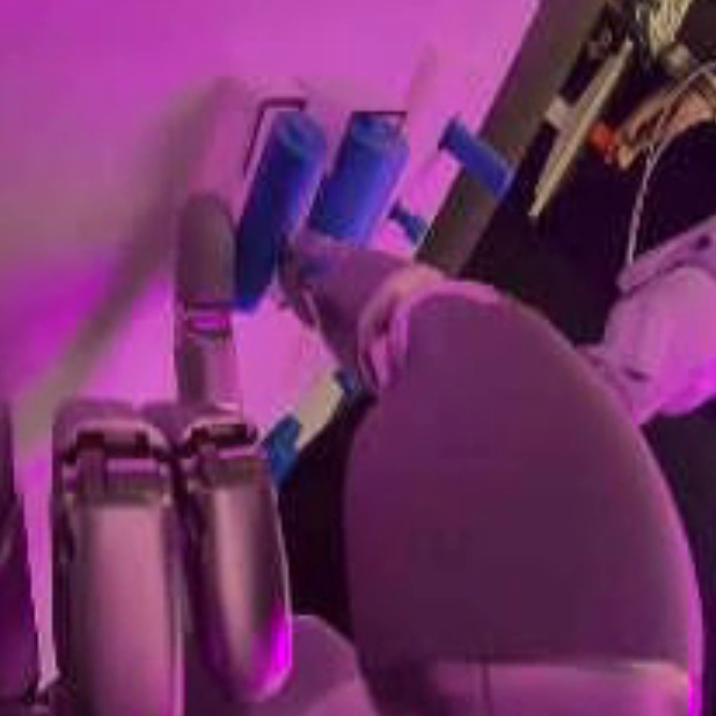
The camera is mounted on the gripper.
### Point (95, 119) vs point (262, 109): is the first one farther from the camera?
A: No
B: Yes
A

### Quick one: depth of point (481, 116)?
A: 121.4 cm
B: 32.0 cm
C: 49.9 cm
D: 77.8 cm
B

### How far does point (467, 39) lie from the point of view of this shot?
A: 64.7 cm
B: 37.9 cm
C: 13.0 cm
D: 22.2 cm
D

### Quick sanity check: point (43, 245) more than 3.7 cm out from the camera?
A: No
B: Yes
B

### How much farther from the camera is point (425, 172) than point (106, 210)?
A: 10.8 cm
B: 18.2 cm
C: 6.4 cm
B

